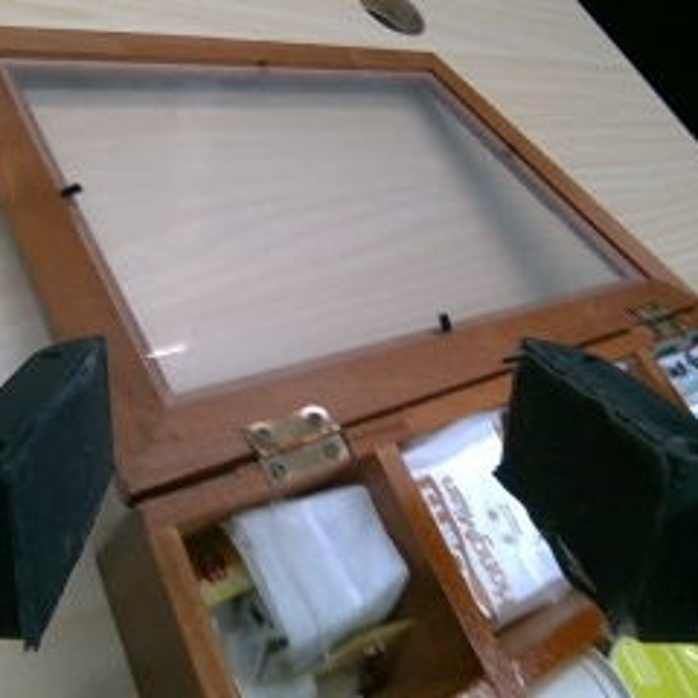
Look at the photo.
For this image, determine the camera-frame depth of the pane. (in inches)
10.7in from the camera.
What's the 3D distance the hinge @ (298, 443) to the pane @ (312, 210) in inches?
They're about 5.8in apart.
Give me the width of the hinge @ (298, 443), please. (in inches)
Roughly 0.6in.
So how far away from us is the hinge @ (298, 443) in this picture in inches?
6.0in or so.
